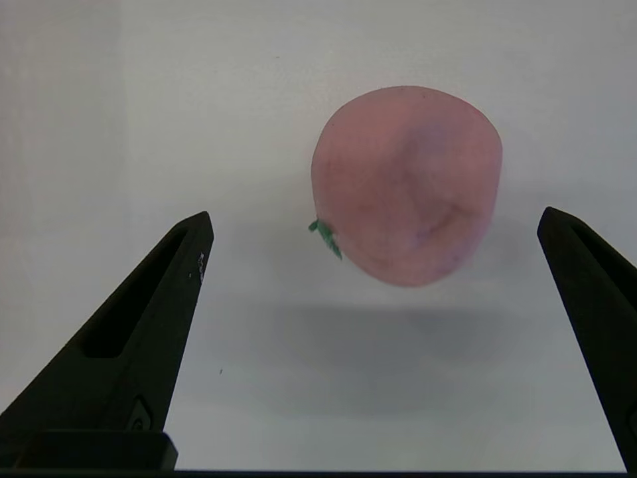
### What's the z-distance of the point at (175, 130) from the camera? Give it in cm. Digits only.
17.2

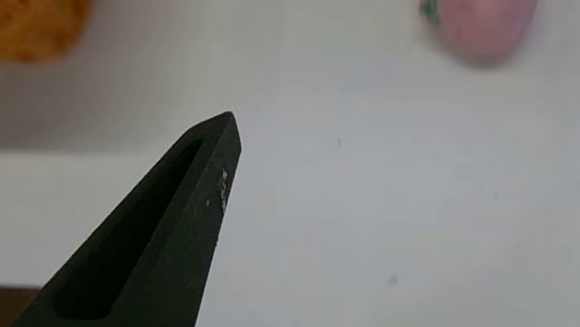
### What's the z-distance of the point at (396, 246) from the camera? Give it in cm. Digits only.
28.6

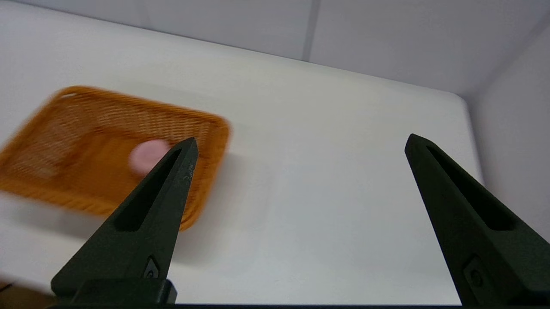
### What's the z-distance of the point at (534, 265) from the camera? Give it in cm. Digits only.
6.7

